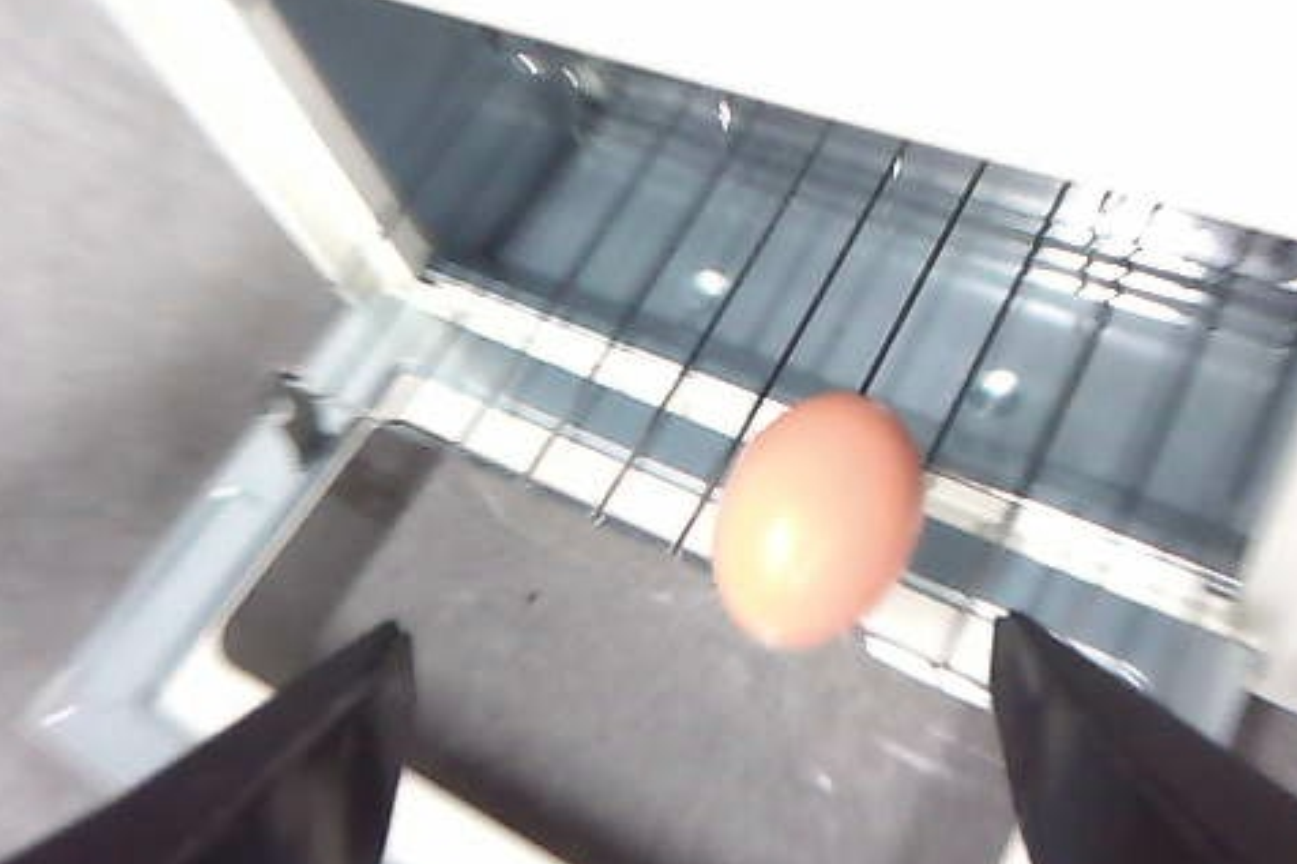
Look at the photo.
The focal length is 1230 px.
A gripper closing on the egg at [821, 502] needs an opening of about 2.3 inches.
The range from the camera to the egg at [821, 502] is 10.9 inches.
